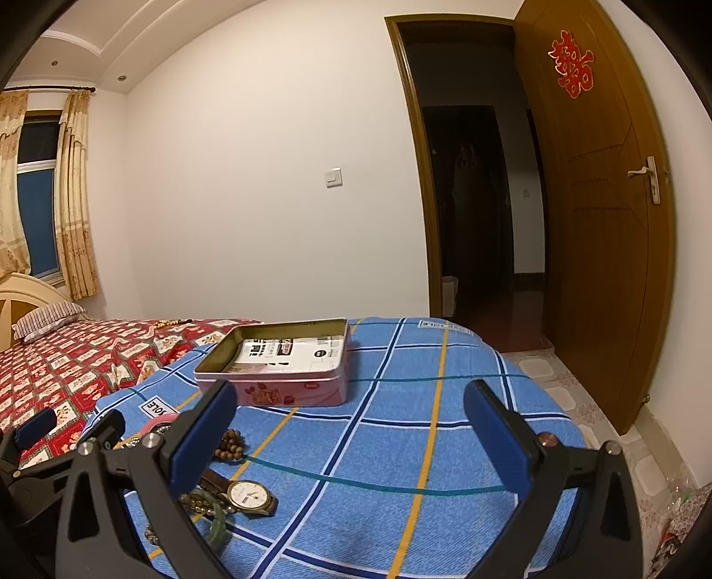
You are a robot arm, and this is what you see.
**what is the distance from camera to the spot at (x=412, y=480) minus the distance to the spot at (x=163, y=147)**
-4.2 feet, approximately.

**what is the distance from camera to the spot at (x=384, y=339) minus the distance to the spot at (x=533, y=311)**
-5.4 feet, approximately.

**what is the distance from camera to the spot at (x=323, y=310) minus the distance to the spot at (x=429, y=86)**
-2.2 feet, approximately.

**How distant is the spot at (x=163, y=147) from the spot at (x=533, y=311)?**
Approximately 11.1 feet.

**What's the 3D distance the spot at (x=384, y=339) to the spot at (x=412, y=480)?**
Roughly 0.9 feet.

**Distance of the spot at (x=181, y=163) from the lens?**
Somewhere near 4.8 feet.

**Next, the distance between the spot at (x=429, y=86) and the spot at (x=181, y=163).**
8.7 feet

